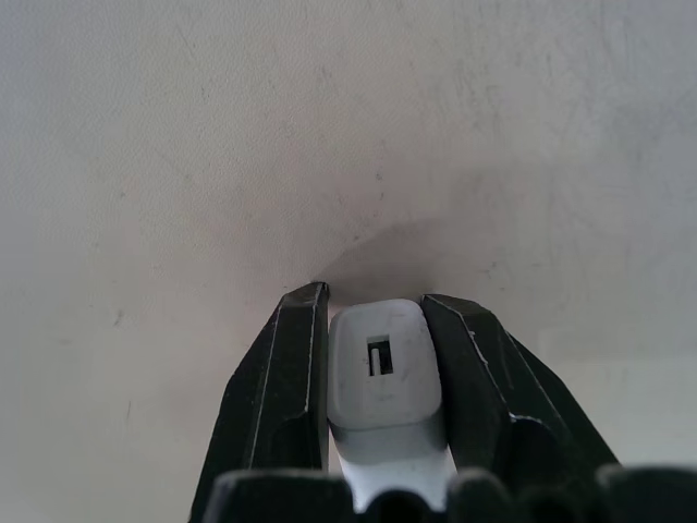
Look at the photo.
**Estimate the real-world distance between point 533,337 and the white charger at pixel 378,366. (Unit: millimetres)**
As the crow flies, point 533,337 to the white charger at pixel 378,366 is 51 mm.

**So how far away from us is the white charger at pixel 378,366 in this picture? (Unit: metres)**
In this image, the depth of the white charger at pixel 378,366 is roughly 0.084 m.

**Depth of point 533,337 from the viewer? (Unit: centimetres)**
Point 533,337 is at a depth of 11.1 cm.

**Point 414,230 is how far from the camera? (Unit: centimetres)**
Point 414,230 appears at a camera distance of 9.9 cm.

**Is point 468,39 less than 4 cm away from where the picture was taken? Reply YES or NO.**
NO

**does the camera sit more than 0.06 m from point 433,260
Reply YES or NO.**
YES

